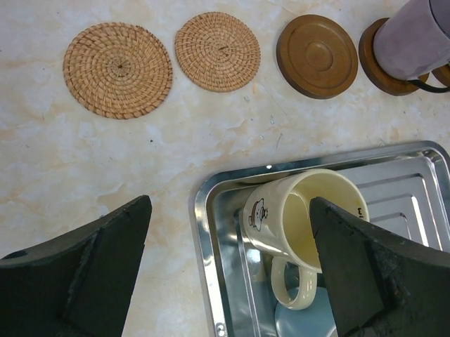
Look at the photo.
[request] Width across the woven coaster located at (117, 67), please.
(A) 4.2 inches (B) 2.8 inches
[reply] A
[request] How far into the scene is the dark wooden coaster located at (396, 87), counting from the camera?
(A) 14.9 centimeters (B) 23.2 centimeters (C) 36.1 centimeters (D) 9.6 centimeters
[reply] C
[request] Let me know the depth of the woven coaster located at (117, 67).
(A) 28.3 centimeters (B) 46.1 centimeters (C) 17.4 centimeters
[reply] A
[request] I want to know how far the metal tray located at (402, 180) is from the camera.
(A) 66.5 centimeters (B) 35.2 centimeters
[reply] B
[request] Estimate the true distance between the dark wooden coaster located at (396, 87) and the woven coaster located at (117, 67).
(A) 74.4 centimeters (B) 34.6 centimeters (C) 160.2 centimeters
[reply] B
